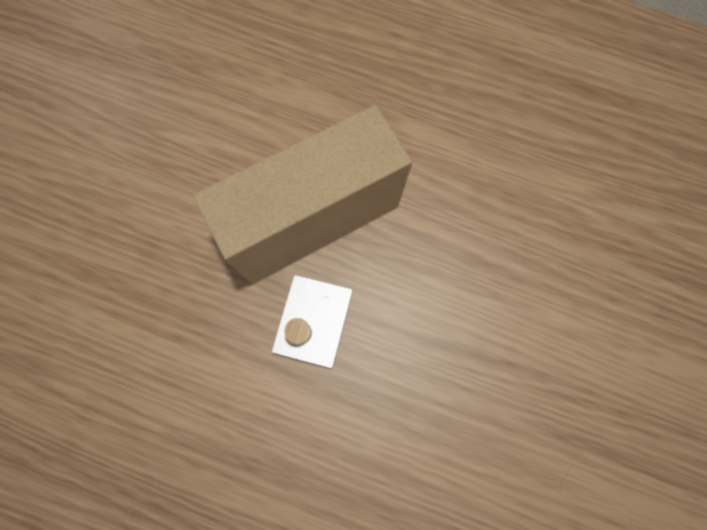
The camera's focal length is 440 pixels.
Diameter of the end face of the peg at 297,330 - 2.2 centimetres
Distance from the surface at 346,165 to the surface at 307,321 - 14.7 centimetres
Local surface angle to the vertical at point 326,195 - 90 deg
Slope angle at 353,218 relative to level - 90 deg
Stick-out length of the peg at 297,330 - 2.7 centimetres
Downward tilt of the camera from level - 77 deg
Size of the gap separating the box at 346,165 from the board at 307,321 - 1.4 centimetres
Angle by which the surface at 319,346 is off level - 0 deg
